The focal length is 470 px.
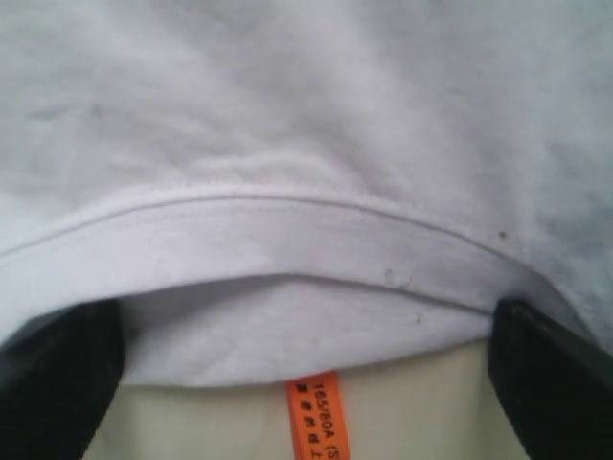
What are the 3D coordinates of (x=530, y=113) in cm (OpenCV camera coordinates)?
(5.0, -2.1, 10.5)

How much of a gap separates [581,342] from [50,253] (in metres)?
0.108

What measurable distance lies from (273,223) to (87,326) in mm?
46

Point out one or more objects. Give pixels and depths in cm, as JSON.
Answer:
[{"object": "orange tag", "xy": [318, 422], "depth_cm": 11.9}, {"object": "ribbed collar", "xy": [288, 241], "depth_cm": 9.9}]

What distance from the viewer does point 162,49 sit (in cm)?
9.9

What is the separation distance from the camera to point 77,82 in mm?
98

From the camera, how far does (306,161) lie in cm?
10.3

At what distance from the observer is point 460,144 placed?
0.107m

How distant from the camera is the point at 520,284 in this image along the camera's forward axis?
109 mm

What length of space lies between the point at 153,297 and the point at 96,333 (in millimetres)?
15

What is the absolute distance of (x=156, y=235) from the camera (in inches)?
3.75

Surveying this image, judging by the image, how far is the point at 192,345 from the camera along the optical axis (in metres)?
0.113

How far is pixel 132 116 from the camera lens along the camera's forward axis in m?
0.099

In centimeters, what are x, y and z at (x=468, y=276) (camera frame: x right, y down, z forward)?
(3.7, 1.5, 10.8)

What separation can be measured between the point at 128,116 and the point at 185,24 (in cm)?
2.2
